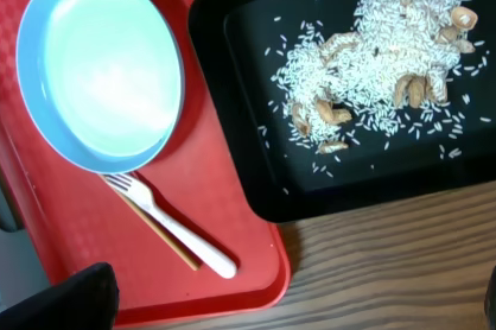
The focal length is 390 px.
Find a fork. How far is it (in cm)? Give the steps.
Position in the image: (121, 182)
Edges: (115, 175), (235, 273)
Apparent size = √((235 − 115)² + (273 − 175)²) = 155 px
Physical size ≈ 15.6 cm
Distance from the camera = focal length × physical size ÷ apparent size = 390 × 15.6 ÷ 155 = 39.3 cm
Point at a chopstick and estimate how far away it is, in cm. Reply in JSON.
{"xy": [169, 241], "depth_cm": 38.1}
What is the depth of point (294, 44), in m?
0.31
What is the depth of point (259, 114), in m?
0.33
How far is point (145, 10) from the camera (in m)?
0.33
